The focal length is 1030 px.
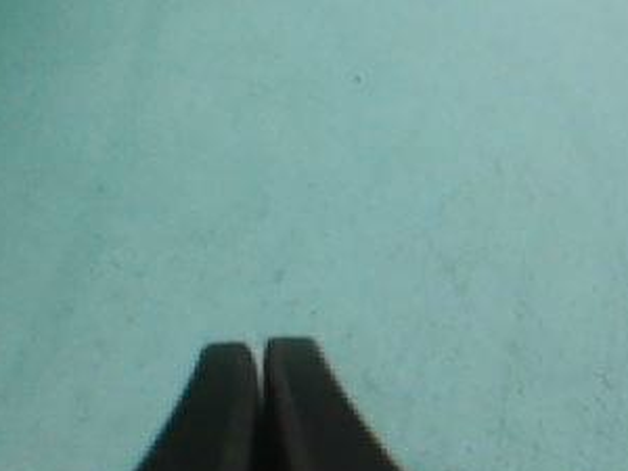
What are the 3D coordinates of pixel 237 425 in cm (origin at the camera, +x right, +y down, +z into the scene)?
(-0.7, 1.8, 9.7)

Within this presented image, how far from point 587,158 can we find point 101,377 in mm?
214

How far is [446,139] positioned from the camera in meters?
0.374

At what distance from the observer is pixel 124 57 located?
32.2cm

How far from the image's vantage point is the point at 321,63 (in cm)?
36.6

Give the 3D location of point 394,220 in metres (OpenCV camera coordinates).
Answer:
(0.027, -0.005, 0.349)

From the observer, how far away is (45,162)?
29.4cm

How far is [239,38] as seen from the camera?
352 millimetres

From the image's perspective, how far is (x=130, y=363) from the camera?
29.1 centimetres

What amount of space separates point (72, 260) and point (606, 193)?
213 millimetres

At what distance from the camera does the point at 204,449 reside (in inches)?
3.64

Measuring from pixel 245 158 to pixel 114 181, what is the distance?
0.049 metres

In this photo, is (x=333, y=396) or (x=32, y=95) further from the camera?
(x=32, y=95)

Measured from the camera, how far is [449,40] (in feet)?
1.299

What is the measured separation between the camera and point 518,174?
0.382 metres

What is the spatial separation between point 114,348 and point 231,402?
0.638 feet

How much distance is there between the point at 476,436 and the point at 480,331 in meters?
0.034

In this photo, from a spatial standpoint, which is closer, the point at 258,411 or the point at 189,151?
the point at 258,411

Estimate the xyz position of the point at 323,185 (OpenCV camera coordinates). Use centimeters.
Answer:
(0.3, -1.7, 34.4)

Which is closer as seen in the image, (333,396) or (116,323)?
(333,396)
